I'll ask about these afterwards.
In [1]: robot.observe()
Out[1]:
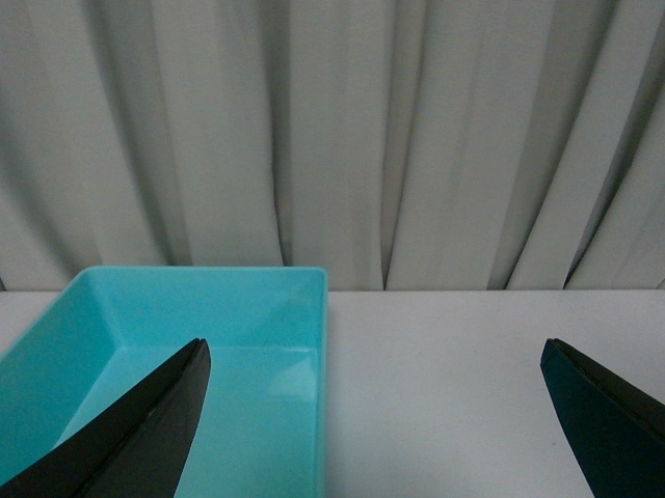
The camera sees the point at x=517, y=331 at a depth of 48.7cm.
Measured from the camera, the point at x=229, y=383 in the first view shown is 41.3cm away.
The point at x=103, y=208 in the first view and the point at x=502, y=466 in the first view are 47.4cm apart.
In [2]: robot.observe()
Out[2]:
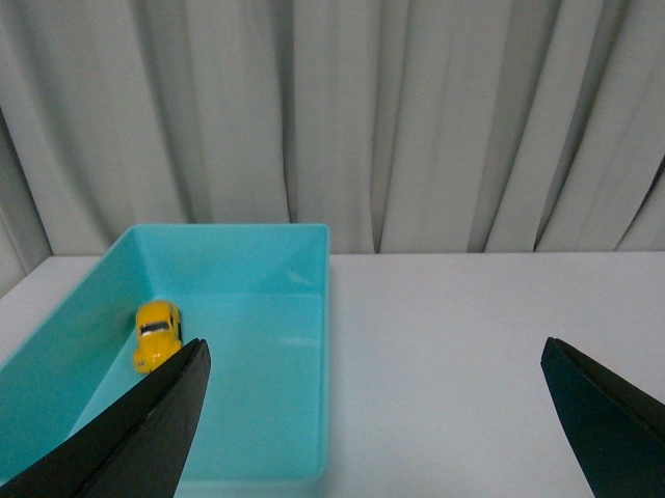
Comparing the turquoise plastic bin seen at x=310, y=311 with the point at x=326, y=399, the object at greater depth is the turquoise plastic bin seen at x=310, y=311.
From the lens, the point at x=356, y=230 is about 59.3cm away.
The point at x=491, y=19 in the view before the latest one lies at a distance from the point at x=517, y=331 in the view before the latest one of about 33.3cm.
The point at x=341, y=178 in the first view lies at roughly 45.4cm from the camera.
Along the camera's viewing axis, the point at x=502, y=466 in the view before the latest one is 34.6cm out.
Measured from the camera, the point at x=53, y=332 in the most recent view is 35.6cm away.
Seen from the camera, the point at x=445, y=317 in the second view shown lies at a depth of 52.1cm.
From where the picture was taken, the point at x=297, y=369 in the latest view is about 42.7cm away.
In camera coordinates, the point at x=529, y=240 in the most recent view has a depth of 62.2cm.
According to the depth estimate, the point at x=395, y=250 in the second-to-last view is 51.3cm from the camera.
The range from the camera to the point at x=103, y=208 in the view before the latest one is 45.9cm.
